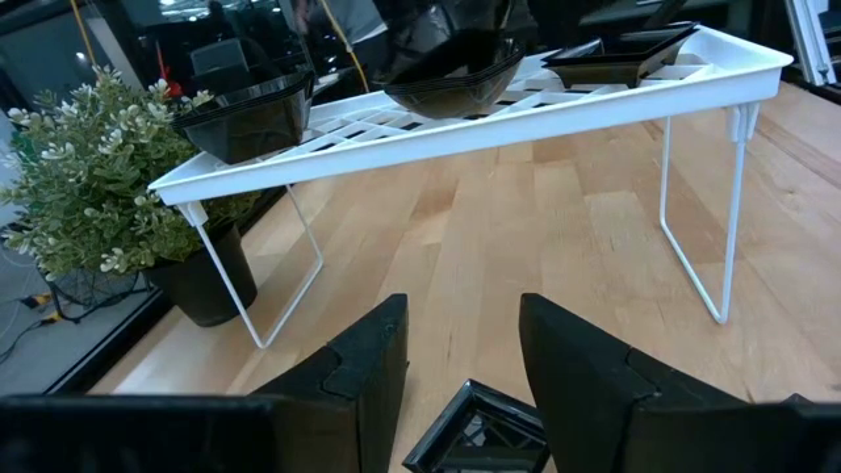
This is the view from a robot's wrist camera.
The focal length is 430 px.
From the jaws, how far left or right is the square plate at (480, 428)?
2.1 cm right
remaining TCP advance to the square plate at (480, 428)?
8.9 cm
